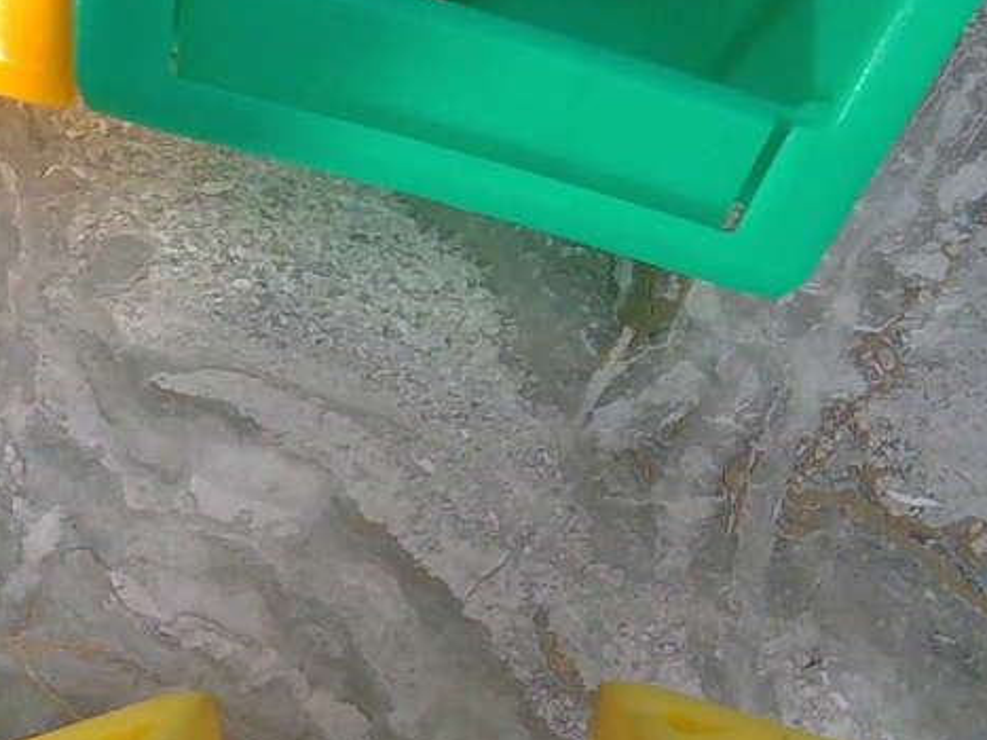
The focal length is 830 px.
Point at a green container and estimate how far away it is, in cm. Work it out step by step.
Pixel: (690, 113)
Edges: (87, 100), (918, 100)
Span in pixels = 918 - 87 = 831 px
Real span: about 12.1 cm
Depth = focal length * real span / span in pixels = 830 * 12.1 / 831 = 12.1 cm
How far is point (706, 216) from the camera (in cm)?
12.8
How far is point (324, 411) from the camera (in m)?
0.152
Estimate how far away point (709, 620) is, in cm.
14.9
